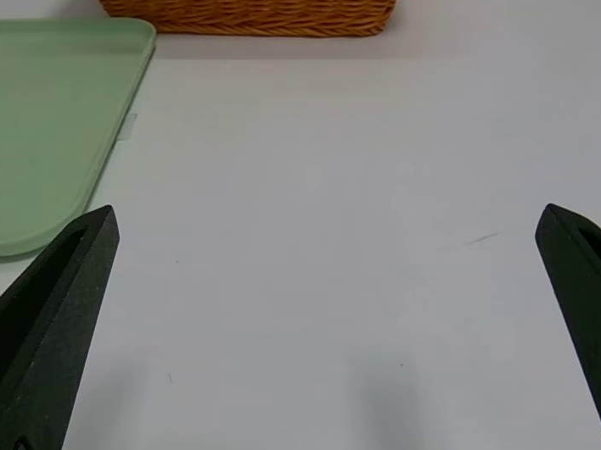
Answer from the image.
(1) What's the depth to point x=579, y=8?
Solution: Its depth is about 50.1 cm.
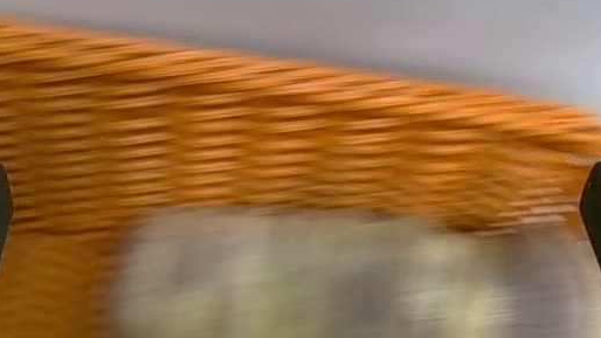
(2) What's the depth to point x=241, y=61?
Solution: Its depth is about 22.7 cm.
